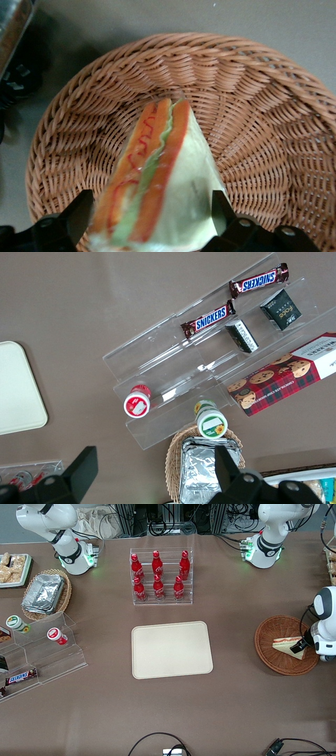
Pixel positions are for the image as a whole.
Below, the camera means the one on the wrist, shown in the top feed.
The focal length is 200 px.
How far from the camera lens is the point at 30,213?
0.19 metres

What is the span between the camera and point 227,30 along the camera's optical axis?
19.2 centimetres

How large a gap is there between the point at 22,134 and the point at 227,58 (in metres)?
0.24

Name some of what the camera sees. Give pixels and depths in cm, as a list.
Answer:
- sandwich (162,168): 13.7 cm

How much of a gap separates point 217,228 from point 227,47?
0.403 ft

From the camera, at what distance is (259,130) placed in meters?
0.20

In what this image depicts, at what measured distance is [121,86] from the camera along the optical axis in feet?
0.58

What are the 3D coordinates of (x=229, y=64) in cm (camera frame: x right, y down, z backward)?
(4.5, -4.8, -15.3)

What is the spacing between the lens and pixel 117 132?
0.21m

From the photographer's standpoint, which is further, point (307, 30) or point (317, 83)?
point (307, 30)

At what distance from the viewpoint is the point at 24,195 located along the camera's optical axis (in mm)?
253

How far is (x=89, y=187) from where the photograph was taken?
0.751ft

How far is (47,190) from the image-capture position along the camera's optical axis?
0.19 meters

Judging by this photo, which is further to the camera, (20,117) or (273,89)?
(20,117)

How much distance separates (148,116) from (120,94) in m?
0.04

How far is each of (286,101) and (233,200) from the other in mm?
116

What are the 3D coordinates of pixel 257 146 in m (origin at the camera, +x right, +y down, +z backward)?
(0.087, 0.018, -0.200)

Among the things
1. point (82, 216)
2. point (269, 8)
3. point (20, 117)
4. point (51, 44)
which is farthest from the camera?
point (20, 117)
